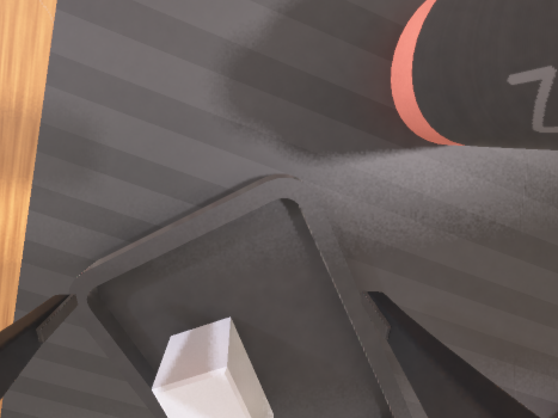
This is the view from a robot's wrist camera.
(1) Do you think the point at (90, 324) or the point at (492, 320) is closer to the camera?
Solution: The point at (90, 324)
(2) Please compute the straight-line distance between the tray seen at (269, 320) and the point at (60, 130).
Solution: 11.8 centimetres
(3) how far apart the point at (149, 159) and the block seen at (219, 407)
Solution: 9.9 centimetres
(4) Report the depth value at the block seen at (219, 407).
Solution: 10.5 centimetres
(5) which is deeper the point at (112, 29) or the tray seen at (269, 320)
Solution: The tray seen at (269, 320)
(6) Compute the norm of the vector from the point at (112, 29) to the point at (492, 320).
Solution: 20.5 centimetres
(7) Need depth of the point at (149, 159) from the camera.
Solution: 11.9 centimetres
